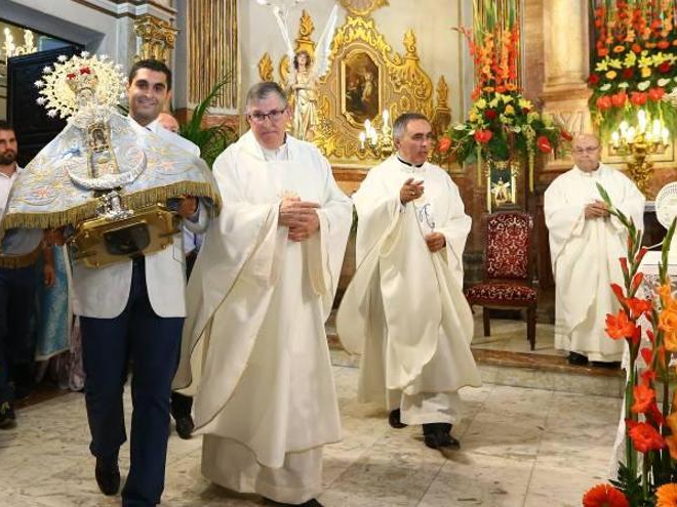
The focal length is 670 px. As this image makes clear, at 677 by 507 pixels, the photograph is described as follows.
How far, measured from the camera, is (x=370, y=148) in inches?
326

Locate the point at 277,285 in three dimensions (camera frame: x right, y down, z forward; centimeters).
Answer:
(-25, 13, 279)

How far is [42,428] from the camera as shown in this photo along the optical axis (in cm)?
399

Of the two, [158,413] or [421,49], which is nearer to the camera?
[158,413]

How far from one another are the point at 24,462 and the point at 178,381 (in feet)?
3.69

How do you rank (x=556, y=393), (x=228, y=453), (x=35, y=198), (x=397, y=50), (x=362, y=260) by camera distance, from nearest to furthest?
(x=35, y=198)
(x=228, y=453)
(x=362, y=260)
(x=556, y=393)
(x=397, y=50)

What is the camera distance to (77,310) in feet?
8.46

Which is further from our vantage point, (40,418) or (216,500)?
(40,418)

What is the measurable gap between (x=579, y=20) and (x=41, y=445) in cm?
705

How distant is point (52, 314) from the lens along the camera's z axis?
15.6 feet

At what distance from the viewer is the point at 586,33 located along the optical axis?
7828 mm

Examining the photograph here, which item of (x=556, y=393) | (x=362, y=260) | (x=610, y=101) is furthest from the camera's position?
(x=610, y=101)

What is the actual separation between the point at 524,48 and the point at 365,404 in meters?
5.58

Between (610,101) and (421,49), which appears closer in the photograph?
(610,101)

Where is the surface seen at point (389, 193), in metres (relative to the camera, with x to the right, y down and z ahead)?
(0.30, -0.36, 4.00)

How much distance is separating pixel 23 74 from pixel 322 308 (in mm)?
4795

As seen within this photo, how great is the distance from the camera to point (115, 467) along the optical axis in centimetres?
287

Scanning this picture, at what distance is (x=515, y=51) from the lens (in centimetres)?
822

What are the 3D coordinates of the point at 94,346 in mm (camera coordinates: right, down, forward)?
(-951, 365, 2583)

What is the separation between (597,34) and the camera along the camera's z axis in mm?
7891

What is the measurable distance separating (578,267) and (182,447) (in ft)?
11.3

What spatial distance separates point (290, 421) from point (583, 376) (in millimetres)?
3171

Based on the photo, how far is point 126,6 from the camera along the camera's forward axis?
20.8 ft
